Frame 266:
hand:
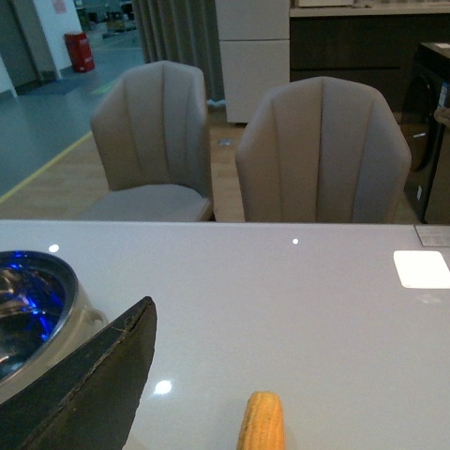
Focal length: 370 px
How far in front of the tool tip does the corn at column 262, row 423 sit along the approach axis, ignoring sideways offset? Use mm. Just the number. 149
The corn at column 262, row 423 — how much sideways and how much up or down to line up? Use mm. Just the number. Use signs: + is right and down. [-25, 285]
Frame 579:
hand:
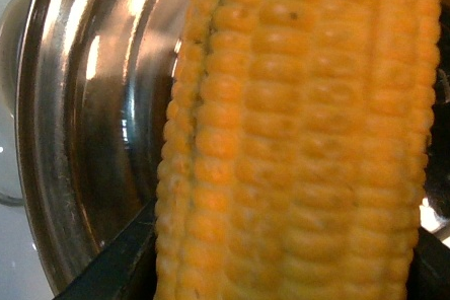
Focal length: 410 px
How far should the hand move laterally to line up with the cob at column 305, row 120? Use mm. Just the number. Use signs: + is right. 3
